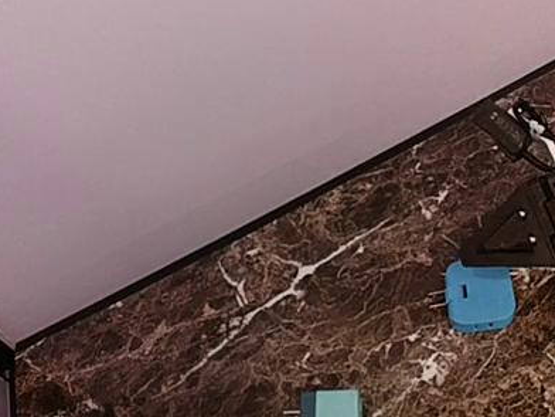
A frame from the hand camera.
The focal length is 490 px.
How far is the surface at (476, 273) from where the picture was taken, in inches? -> Somewhere near 15.5 inches.
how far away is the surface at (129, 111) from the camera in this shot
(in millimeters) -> I'd estimate 444 millimeters.
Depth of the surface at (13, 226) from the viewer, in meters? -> I'd say 0.461 meters.
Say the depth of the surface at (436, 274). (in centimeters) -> 42.3 centimeters or so.
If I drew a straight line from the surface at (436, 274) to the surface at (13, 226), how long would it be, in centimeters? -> Roughly 42.6 centimeters in a straight line.
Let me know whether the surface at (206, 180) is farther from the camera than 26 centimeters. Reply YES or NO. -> YES.
